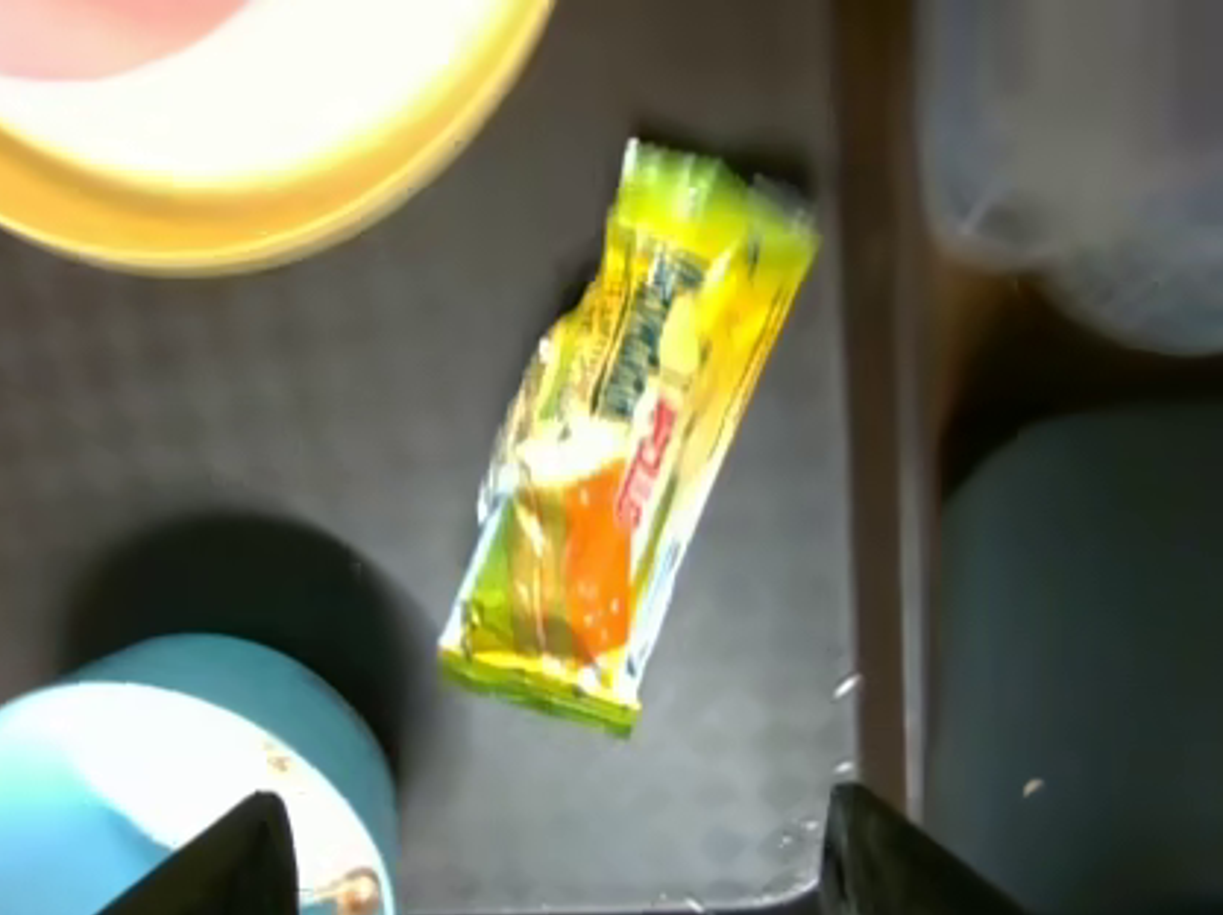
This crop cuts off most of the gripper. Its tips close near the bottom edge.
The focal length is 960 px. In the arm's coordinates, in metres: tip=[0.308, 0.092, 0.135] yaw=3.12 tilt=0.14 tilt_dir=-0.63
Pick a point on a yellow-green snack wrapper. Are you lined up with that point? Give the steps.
Yellow-green snack wrapper: at (623, 514)
Spot straight below the gripper: (611, 480)
Gap right in the picture: about 0.003 m
Gap up in the picture: about -0.009 m
Picture right, in the arm's axes = (cos(yaw), sin(yaw)) = (cos(3.12), sin(3.12)) = (-1.000, 0.022)
Picture up, in the arm's axes = (-sin(yaw), cos(yaw)) = (-0.022, -1.000)
Move = gap right * picture right + gap up * picture up = 0.003 * (-1.000, 0.022) + (-0.009) * (-0.022, -1.000) = (-0.003, 0.009) m
Goal = tip + move = (0.308, 0.092) + (-0.003, 0.009) = (0.305, 0.101) m
Length of the move = sqrt((-0.003)^2 + 0.009^2) = 0.009 m
Lined up (within 0.02 m)? 0.009 < 0.02, so yes
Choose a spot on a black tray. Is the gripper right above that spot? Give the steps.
Black tray: at (1212, 673)
Spot straight below the gripper: (611, 480)
Gap right in the picture: about 0.146 m
Gap up in the picture: about -0.045 m
Picture right, in the arm's axes = (cos(yaw), sin(yaw)) = (cos(3.12), sin(3.12)) = (-1.000, 0.022)
Picture up, in the arm's axes = (-sin(yaw), cos(yaw)) = (-0.022, -1.000)
Move = gap right * picture right + gap up * picture up = 0.146 * (-1.000, 0.022) + (-0.045) * (-0.022, -1.000) = (-0.145, 0.048) m
Goal = tip + move = (0.308, 0.092) + (-0.145, 0.048) = (0.163, 0.140) m
Length of the move = sqrt((-0.145)^2 + 0.048^2) = 0.153 m
Lined up (within 0.02 m)? 0.153 >= 0.02, so no
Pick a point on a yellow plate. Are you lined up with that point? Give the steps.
Yellow plate: at (171, 145)
Spot straight below the gripper: (611, 480)
Gap right in the picture: about -0.100 m
Gap up in the picture: about 0.072 m
Picture right, in the arm's axes = (cos(yaw), sin(yaw)) = (cos(3.12), sin(3.12)) = (-1.000, 0.022)
Picture up, in the arm's axes = (-sin(yaw), cos(yaw)) = (-0.022, -1.000)
Move = gap right * picture right + gap up * picture up = -0.100 * (-1.000, 0.022) + 0.072 * (-0.022, -1.000) = (0.098, -0.074) m
Goal = tip + move = (0.308, 0.092) + (0.098, -0.074) = (0.406, 0.018) m
Length of the move = sqrt(0.098^2 + (-0.074)^2) = 0.123 m
Lined up (within 0.02 m)? 0.123 >= 0.02, so no
